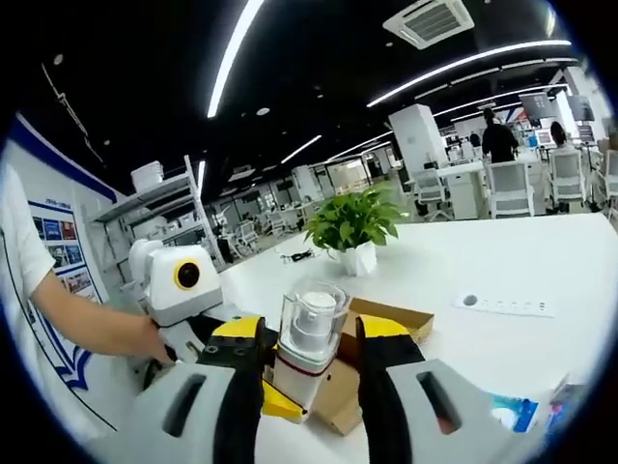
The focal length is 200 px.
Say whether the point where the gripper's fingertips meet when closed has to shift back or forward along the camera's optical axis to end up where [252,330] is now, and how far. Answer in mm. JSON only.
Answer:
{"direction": "back", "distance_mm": 42}

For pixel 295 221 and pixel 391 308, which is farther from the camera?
pixel 295 221

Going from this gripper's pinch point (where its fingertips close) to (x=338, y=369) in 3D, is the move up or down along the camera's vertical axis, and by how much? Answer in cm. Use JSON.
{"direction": "down", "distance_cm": 24.9}

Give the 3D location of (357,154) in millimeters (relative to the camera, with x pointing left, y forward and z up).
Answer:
(-1336, 5388, 2105)

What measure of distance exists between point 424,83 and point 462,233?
4359 mm

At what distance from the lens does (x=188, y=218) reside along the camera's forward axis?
2922 millimetres

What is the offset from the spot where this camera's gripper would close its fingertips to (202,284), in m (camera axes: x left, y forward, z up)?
(0.108, 0.032, 0.005)

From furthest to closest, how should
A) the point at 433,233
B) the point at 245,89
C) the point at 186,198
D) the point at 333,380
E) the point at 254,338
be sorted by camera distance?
the point at 186,198, the point at 245,89, the point at 433,233, the point at 333,380, the point at 254,338

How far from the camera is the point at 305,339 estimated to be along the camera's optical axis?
8.5 cm

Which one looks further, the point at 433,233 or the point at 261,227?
the point at 261,227

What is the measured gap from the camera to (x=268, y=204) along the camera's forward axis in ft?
19.375

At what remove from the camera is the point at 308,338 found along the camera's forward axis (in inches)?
3.34

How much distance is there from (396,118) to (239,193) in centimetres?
503.1

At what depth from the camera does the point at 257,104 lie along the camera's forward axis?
2663 millimetres

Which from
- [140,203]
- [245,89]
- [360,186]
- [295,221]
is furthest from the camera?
[295,221]

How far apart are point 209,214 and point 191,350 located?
20.659ft

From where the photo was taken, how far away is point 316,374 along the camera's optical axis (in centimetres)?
8.3

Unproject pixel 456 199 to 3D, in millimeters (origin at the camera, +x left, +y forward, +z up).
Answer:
(-2205, 2490, 440)

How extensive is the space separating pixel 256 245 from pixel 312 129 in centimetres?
346.5

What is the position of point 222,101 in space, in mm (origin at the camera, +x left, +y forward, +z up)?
(1131, 2073, 1644)

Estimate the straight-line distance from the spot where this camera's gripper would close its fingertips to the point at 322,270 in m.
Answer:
0.840

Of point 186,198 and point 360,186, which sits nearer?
point 186,198

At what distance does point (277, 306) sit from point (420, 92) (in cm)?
531.1

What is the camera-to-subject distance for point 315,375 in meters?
0.083

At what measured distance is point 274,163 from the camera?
5.383 meters

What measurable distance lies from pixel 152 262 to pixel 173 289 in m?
0.029

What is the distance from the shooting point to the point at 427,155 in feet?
14.652
